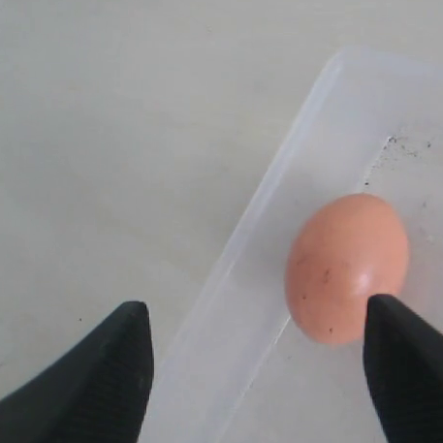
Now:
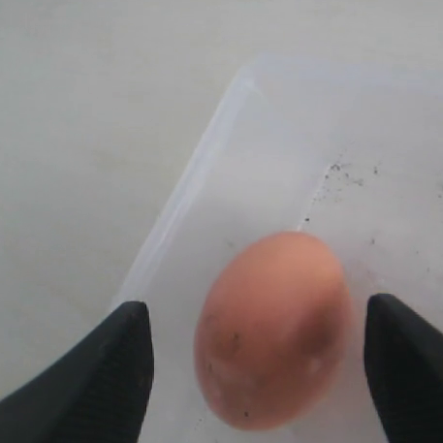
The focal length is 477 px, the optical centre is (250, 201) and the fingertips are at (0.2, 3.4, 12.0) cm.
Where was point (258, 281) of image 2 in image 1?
[342, 232]
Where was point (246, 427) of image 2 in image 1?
[327, 341]
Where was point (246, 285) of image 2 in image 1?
[332, 235]
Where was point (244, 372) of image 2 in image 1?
[332, 300]
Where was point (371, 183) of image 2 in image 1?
[424, 155]
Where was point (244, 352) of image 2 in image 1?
[332, 285]
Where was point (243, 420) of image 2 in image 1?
[327, 335]
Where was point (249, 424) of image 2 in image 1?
[331, 338]
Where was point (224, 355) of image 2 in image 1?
[315, 286]
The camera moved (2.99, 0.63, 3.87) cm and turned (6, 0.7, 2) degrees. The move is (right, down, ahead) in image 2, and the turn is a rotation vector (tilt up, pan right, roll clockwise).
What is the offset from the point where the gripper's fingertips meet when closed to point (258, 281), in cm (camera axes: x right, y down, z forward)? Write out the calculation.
Same point in image 1: (342, 232)
Lens distortion: small
Without the rotation = (342, 232) rotated by (-6, -0.7, -2) degrees = (339, 279)
Disparity in x = 339 − 258 = 81 px
Pixels from centre = 339 − 250 = 89 px
Depth = (focal length × move right − pixels from centre × move ahead) / disparity = (477 × 2.99 − 89 × 3.87) / 81 = (1426.23 − 344.43) / 81 = 1081.8 / 81 = 13.4 cm
Right of the camera = (x − centre x) × depth / focal length = (258 − 250) × 13.4 / 477 = 0.2 cm
Down from the camera = (y − centre y) × depth / focal length = (281 − 201) × 13.4 / 477 = 2.2 cm
From the fingertips = (right, down, depth) − fingertips = (0.2, 2.2, 13.4) − (0.2, 3.4, 12.0) = (0.0, -1.2, 1.4) cm
If I closed now, would that point be between the fingertips? no
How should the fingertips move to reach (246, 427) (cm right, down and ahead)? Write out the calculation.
Same point in image 1: (327, 341)
Lens distortion: small
Without the rotation = (327, 341) rotated by (-6, -0.7, -2) degrees = (330, 394)
Disparity in x = 330 − 246 = 84 px
Pixels from centre = 330 − 250 = 80 px
Depth = (focal length × move right − pixels from centre × move ahead) / disparity = (477 × 2.99 − 80 × 3.87) / 84 = (1426.23 − 309.6) / 84 = 1116.63 / 84 = 13.3 cm
Right of the camera = (x − centre x) × depth / focal length = (246 − 250) × 13.3 / 477 = -0.1 cm
Down from the camera = (y − centre y) × depth / focal length = (427 − 201) × 13.3 / 477 = 6.3 cm
From the fingertips = (right, down, depth) − fingertips = (-0.1, 6.3, 13.3) − (0.2, 3.4, 12.0) = (-0.3, 2.9, 1.3) cm
If I closed now, would that point be between the fingertips? no
